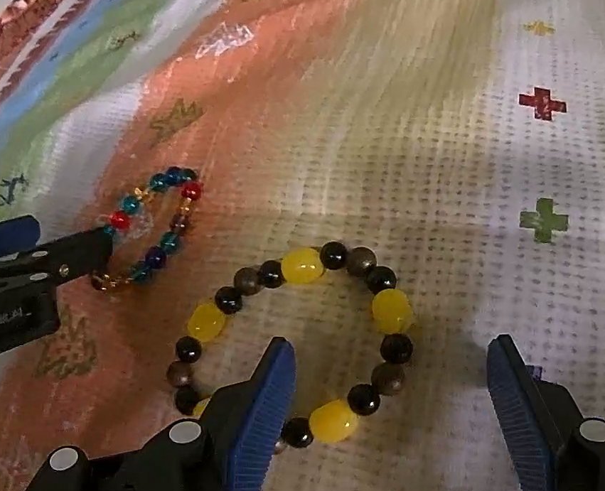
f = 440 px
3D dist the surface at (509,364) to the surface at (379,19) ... 203 mm.
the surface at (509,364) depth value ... 94 mm.
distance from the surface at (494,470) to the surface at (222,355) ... 96 mm.
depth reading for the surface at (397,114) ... 174 mm.
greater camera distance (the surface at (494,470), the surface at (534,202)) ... The surface at (534,202).
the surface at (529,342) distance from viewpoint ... 112 mm.
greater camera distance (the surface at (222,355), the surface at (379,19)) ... The surface at (379,19).
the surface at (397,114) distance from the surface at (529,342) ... 107 mm.
